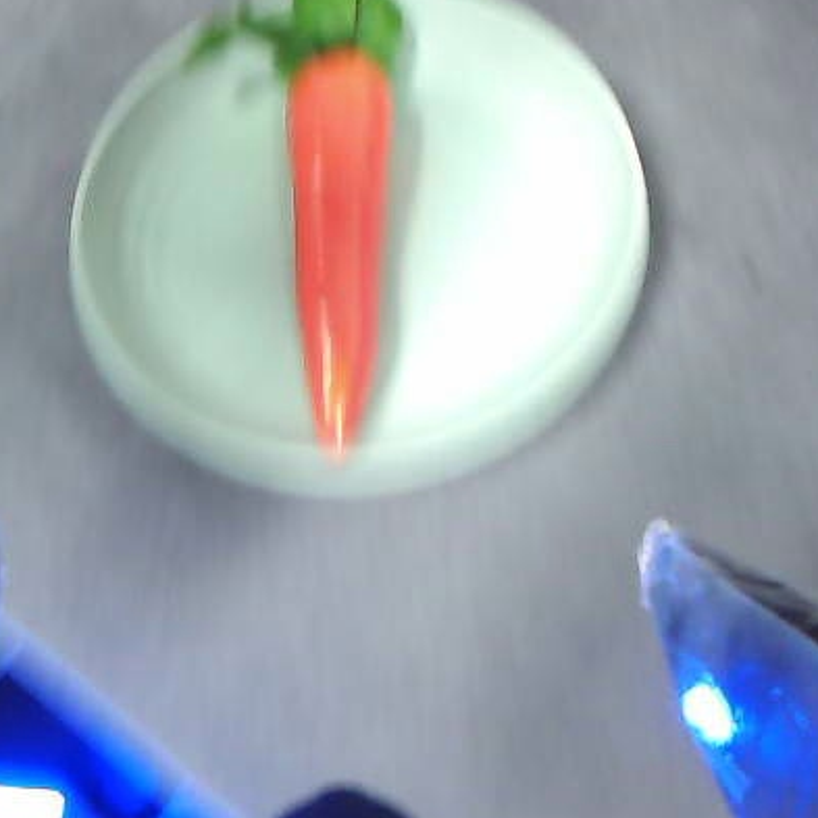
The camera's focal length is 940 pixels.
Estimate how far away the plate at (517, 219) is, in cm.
32.0
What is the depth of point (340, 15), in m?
0.34
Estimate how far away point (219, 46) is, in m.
0.35
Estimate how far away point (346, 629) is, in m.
0.30
